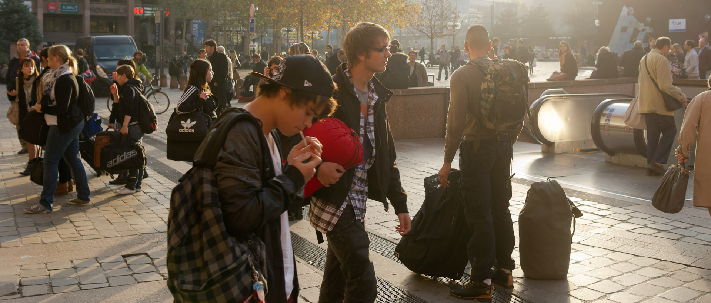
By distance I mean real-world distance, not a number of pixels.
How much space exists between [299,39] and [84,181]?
42.4 metres

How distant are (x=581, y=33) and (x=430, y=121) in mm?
71661

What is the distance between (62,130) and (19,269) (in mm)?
2190

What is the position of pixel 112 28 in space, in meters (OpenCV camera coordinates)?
(-27.58, -13.88, 70.06)

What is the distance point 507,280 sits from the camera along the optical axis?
4.39 metres

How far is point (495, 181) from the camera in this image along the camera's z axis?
13.8 ft

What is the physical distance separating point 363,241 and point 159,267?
7.67ft

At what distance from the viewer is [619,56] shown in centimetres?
4297

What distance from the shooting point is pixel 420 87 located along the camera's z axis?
40.7 feet

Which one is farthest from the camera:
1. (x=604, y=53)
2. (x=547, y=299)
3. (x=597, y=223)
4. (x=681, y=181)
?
(x=604, y=53)

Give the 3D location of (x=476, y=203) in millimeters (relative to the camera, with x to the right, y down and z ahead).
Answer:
(792, 341, 4066)

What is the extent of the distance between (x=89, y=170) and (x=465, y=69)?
686 centimetres

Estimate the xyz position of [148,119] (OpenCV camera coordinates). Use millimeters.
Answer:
(-2510, -381, 7492)

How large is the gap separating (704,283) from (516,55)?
2293cm

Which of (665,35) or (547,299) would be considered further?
(665,35)

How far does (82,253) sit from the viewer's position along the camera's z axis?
510cm

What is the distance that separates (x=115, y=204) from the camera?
6977 millimetres

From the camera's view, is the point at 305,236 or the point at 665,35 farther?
the point at 665,35

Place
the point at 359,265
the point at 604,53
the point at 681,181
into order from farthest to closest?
the point at 604,53 > the point at 681,181 > the point at 359,265

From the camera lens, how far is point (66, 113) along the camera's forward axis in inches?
253

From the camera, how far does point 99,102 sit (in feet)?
67.7

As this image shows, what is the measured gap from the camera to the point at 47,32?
220 ft

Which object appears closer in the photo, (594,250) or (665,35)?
(594,250)
